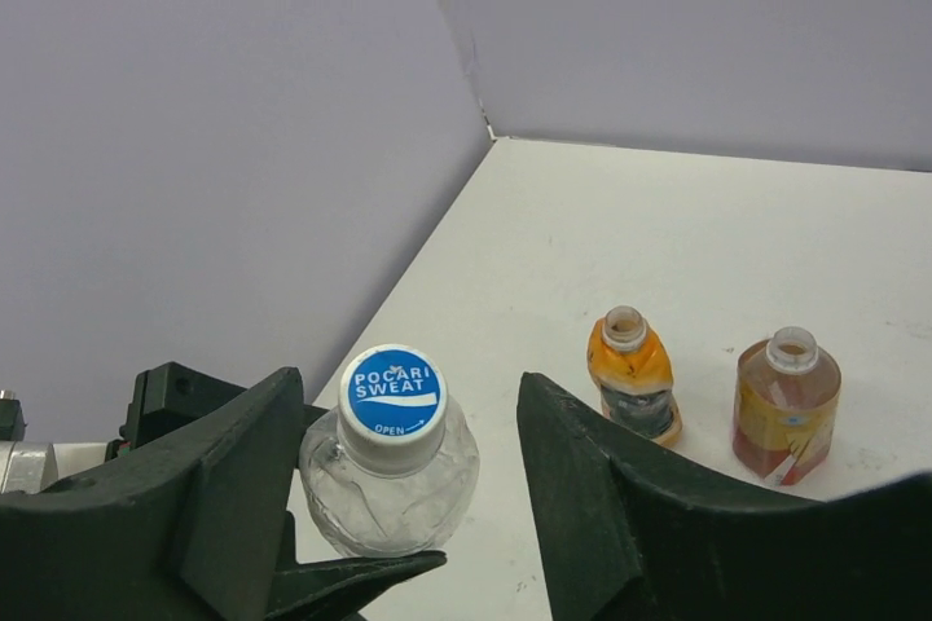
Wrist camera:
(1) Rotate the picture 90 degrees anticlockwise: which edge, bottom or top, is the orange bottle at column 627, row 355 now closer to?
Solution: top
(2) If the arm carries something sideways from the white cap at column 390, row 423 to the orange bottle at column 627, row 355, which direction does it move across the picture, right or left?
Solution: right
